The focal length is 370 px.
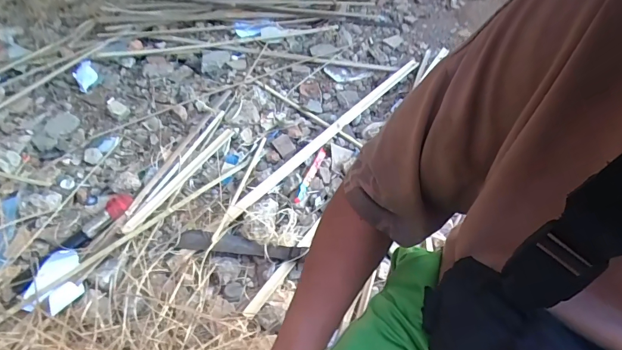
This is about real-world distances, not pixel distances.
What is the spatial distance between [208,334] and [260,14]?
1.19m

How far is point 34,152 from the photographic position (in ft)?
3.64

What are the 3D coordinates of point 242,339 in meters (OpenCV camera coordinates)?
(-0.135, 0.324, 0.731)

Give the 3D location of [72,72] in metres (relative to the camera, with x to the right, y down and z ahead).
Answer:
(-0.851, -0.365, 1.330)

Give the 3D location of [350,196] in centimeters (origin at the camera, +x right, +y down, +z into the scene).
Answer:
(4.2, 2.2, 39.2)

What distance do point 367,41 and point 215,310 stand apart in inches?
38.72

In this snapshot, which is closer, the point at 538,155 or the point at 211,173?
the point at 538,155

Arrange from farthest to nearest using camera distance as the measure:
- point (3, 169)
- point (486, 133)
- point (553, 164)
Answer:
point (3, 169), point (486, 133), point (553, 164)

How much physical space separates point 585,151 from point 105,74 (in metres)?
1.52

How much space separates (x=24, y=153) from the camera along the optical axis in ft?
3.62

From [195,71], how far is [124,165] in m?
0.41

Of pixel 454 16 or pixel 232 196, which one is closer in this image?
pixel 232 196

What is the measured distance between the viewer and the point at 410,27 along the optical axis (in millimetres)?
1344

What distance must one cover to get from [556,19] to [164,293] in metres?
0.82

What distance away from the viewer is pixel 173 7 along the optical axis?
1658 millimetres

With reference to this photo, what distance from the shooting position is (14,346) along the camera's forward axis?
0.70 m

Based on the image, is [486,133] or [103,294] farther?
[103,294]

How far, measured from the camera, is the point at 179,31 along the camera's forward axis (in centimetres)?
152.1

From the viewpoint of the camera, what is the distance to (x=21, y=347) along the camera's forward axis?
27.66 inches

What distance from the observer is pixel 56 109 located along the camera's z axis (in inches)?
49.17

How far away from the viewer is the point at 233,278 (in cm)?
81.6

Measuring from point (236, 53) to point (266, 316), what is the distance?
94.4 cm

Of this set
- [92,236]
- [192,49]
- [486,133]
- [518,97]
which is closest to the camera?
[518,97]
